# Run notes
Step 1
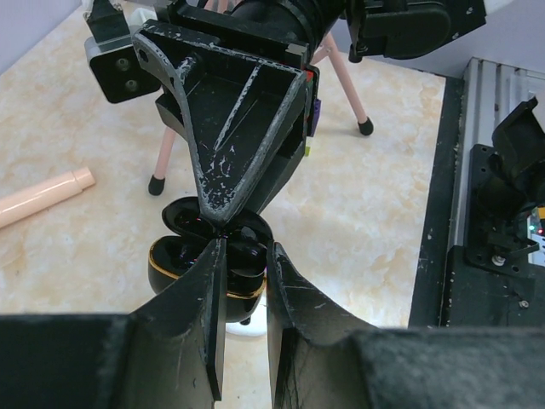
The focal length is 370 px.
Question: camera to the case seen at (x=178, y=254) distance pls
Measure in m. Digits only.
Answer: 0.158

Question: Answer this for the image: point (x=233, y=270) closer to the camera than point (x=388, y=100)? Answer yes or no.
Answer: Yes.

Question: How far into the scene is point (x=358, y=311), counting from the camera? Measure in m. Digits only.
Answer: 0.418

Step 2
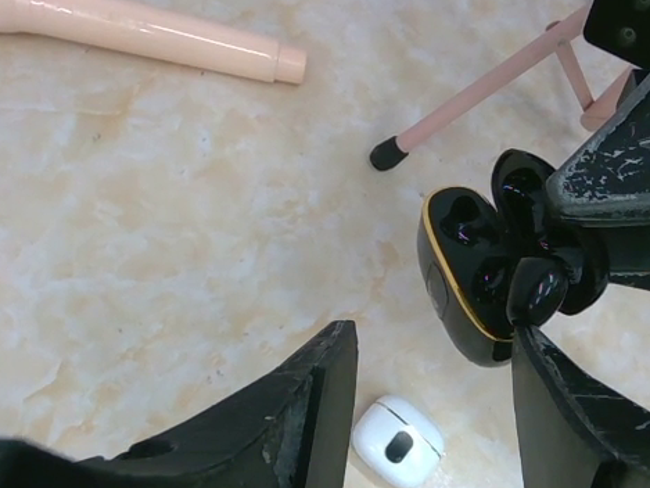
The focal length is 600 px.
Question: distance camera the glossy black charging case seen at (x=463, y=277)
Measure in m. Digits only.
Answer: 0.158

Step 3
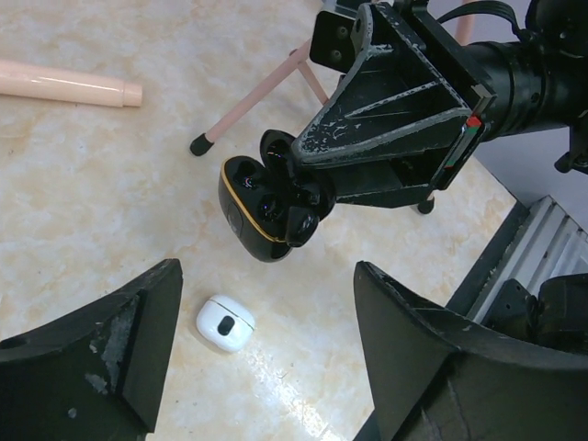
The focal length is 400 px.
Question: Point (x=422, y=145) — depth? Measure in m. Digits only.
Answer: 0.188

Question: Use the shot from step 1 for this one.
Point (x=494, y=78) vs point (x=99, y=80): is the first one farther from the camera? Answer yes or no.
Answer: Yes.

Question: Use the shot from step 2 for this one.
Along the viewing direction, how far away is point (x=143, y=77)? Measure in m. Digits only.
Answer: 0.442

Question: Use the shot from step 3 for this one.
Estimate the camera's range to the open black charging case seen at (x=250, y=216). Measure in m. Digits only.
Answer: 0.176

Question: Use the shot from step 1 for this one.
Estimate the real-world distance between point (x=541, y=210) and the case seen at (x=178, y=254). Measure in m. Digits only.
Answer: 0.524

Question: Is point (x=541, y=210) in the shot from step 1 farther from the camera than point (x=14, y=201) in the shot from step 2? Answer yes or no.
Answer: Yes.

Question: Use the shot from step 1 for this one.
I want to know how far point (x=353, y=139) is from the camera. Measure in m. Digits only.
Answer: 0.556

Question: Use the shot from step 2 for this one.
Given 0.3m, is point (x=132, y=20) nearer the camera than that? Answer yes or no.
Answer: No.

